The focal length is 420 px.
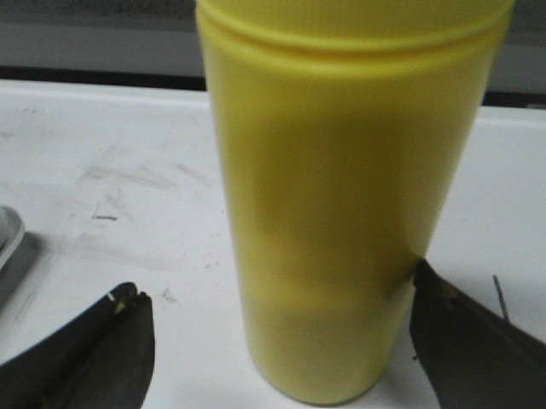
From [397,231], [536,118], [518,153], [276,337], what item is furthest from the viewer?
[536,118]

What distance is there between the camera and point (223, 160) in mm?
95

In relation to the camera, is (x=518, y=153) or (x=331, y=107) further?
(x=518, y=153)

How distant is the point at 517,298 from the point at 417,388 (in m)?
0.07

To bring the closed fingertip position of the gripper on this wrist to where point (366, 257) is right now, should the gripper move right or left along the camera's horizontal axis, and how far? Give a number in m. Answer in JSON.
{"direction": "right", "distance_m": 0.020}

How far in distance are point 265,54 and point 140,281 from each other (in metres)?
0.17

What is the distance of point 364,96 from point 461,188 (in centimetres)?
21.4

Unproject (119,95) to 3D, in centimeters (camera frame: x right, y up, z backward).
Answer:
(-11.9, 7.8, -33.2)

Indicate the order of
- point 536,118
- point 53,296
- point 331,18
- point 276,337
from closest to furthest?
point 331,18, point 276,337, point 53,296, point 536,118

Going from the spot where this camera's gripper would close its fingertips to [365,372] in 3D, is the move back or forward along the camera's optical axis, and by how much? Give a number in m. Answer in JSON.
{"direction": "forward", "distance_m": 0.037}

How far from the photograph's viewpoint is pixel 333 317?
117 mm

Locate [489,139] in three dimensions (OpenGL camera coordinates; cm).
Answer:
(15.0, 3.8, -29.1)

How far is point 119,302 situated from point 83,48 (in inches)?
11.31

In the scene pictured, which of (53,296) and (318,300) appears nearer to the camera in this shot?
(318,300)

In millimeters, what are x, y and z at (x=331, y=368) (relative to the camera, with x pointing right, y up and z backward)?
(20, -58, -141)

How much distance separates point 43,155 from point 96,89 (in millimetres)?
81

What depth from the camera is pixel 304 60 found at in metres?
0.07

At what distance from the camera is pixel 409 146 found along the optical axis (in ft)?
0.26

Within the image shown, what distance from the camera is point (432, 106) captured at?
7.3 centimetres

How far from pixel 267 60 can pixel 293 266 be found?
2.09 inches

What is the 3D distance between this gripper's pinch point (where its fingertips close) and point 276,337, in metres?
0.02

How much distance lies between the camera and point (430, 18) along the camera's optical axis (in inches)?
2.50

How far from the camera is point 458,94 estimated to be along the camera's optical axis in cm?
7.5

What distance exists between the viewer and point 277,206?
0.09 meters

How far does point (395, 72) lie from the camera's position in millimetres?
67

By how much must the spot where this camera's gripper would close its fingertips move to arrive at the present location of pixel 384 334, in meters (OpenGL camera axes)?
(0.034, -0.014, -0.022)

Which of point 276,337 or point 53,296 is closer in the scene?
point 276,337
